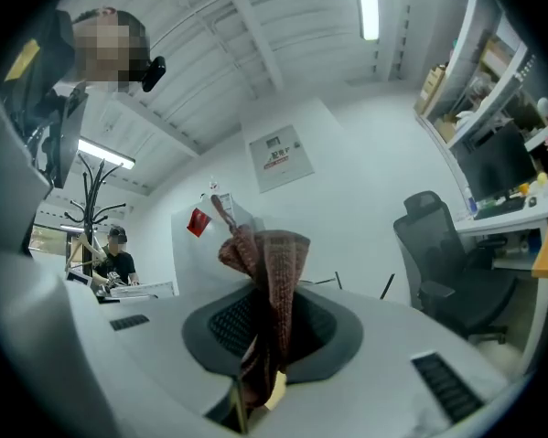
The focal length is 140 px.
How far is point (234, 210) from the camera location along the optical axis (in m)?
0.864

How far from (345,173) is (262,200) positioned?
693mm

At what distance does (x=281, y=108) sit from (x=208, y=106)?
946 millimetres

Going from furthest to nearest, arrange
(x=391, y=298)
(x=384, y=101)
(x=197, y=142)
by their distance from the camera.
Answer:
(x=197, y=142), (x=384, y=101), (x=391, y=298)

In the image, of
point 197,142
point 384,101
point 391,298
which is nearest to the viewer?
point 391,298

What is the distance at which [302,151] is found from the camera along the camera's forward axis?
1063 millimetres

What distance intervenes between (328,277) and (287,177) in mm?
811

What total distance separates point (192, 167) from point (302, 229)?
6.168 ft

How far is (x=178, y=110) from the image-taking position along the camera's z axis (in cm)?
121.2

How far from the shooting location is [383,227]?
803 mm

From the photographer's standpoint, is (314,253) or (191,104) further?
(191,104)

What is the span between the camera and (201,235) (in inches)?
32.29

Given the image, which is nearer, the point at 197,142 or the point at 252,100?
the point at 252,100

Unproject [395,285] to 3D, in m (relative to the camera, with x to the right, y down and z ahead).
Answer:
(0.829, 0.473, 0.713)

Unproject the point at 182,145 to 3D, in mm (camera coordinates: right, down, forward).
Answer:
(-1303, -1019, 1585)

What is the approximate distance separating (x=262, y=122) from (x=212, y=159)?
878 millimetres

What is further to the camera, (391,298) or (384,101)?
(384,101)

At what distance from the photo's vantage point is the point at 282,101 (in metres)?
1.223

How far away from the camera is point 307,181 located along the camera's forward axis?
3.342 feet

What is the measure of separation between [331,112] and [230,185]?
1.440 metres

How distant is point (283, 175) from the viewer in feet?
3.576

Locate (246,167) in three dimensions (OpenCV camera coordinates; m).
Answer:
(-0.309, -0.571, 1.458)

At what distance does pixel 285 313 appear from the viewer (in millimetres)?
81
